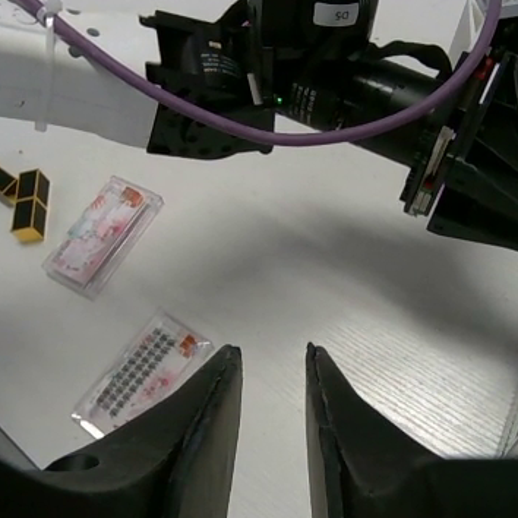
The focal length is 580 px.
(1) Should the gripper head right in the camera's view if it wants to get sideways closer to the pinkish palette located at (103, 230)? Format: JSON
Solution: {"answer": "no"}
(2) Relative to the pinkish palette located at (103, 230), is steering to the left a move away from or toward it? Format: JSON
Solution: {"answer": "toward"}
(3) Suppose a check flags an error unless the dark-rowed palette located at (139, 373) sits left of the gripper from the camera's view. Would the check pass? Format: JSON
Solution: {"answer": "yes"}
